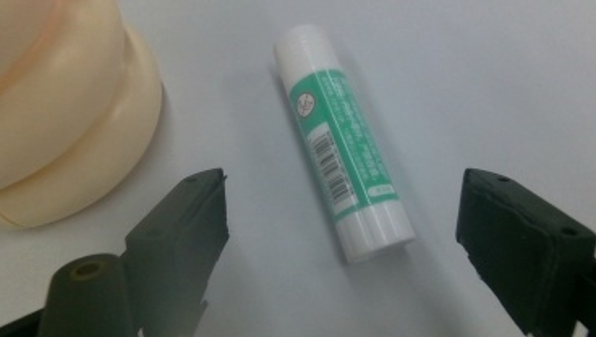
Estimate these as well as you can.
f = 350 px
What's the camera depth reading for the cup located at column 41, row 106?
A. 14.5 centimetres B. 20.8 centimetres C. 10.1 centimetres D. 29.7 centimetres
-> C
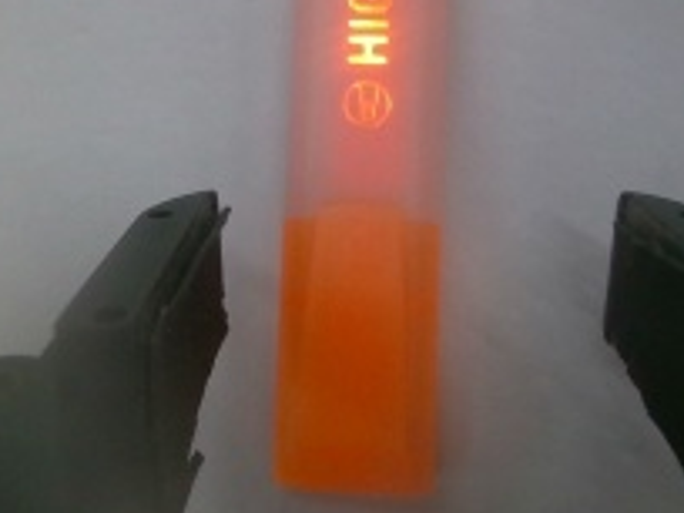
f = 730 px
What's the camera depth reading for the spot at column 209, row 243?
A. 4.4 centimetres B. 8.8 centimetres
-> B
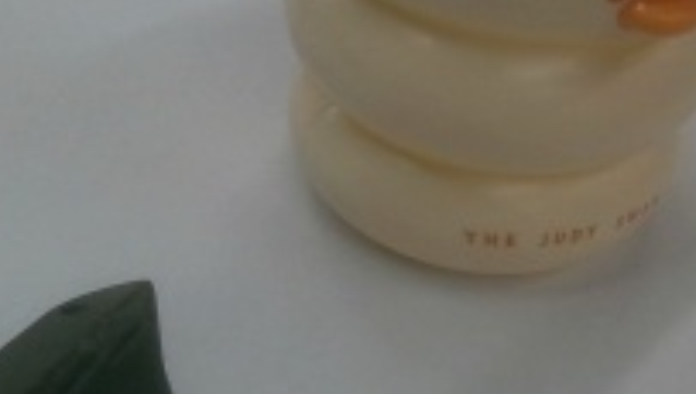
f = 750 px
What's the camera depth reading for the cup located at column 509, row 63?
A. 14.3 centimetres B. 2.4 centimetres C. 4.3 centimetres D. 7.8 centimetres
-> A
